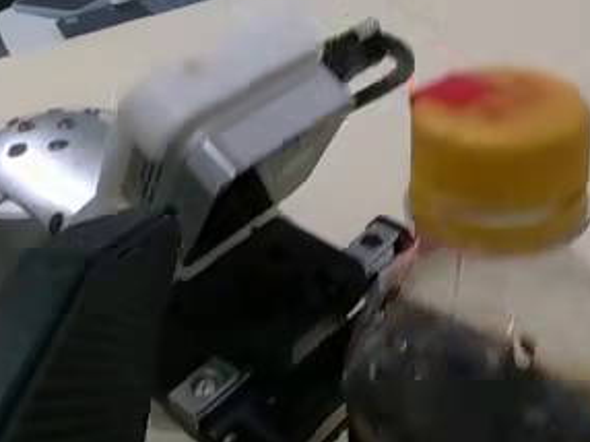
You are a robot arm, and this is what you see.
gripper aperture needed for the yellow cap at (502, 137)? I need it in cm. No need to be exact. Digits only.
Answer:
3
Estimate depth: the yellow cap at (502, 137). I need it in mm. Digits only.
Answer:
121
